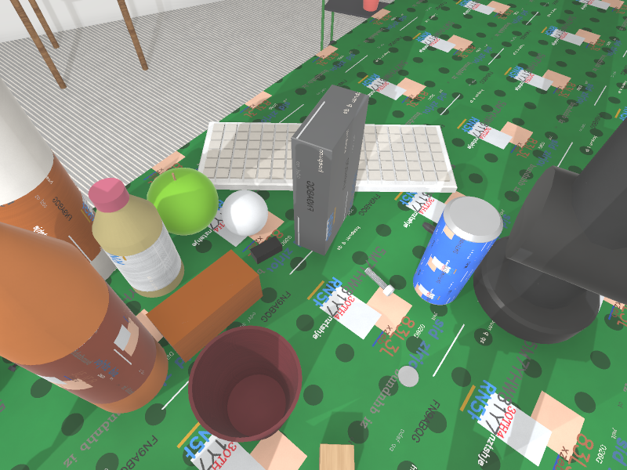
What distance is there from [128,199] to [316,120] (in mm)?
186

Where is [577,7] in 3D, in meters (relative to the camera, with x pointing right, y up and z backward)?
(0.584, 0.504, -0.873)

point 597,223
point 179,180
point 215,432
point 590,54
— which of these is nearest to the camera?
point 215,432

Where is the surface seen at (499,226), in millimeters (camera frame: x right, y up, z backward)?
(165, 7, -349)

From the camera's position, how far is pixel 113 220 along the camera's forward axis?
35.5 cm

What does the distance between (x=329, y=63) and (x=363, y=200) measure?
0.333 meters

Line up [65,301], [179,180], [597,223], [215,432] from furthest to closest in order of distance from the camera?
[179,180], [597,223], [215,432], [65,301]

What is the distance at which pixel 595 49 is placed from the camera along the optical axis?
2.534 feet

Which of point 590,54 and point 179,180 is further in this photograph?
point 590,54

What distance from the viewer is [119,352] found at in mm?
304

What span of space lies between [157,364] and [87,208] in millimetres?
178

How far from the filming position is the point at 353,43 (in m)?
0.771

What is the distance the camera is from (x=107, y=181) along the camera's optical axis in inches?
13.88

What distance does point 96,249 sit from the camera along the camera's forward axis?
43.1cm

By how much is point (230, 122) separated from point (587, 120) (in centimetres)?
57.8

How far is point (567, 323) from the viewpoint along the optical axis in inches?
15.84

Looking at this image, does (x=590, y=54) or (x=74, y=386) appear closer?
(x=74, y=386)

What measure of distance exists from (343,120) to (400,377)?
10.28 inches

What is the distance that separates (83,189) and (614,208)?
162.5 cm

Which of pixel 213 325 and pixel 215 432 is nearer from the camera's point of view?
pixel 215 432

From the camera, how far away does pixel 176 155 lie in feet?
1.913

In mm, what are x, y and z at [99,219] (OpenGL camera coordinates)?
(-194, 14, -358)

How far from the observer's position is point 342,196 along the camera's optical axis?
45.4 cm
